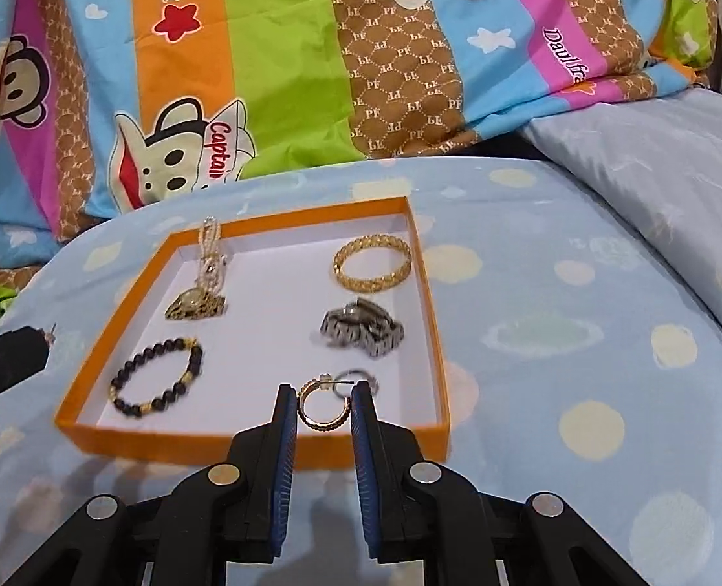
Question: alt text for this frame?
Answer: A black two-fingered gripper holds a gold-colored hoop in front of an orange-rimmed white tray of jewelry and accessories.

Question: Let me know the depth of the blue planet-print bedspread seen at (614, 382).
Answer: Around 17.5 centimetres.

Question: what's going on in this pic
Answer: A gripper is holding a small gold-colored hoop by a shallow white box with an orange rim that has bracelets and other accessories in it, on a light blue patterned bedspread with a colorful cartoon-print fabric behind.

